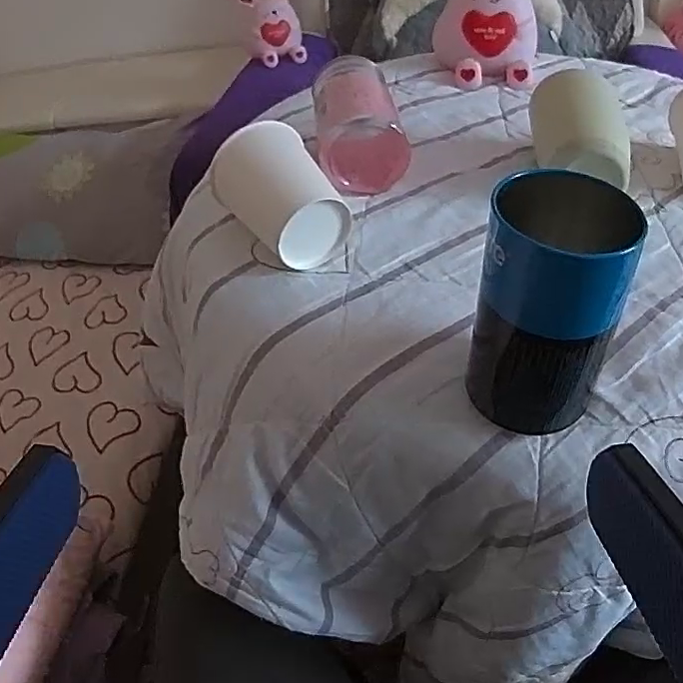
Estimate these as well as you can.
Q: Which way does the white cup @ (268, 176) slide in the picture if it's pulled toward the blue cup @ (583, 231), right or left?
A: Right.
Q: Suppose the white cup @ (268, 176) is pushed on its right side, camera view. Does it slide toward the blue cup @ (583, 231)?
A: No.
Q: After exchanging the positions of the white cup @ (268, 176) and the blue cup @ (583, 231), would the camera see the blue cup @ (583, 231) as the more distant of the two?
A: Yes.
